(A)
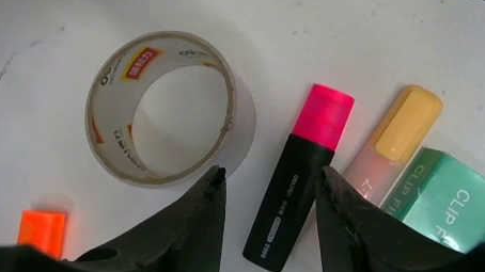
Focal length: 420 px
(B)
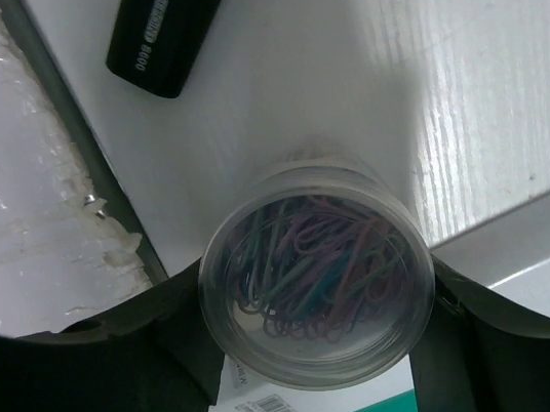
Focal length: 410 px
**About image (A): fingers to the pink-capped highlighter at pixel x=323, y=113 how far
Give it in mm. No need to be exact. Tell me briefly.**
Distance is 91 mm.

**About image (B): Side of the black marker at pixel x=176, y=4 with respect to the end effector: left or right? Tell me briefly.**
Hmm, left.

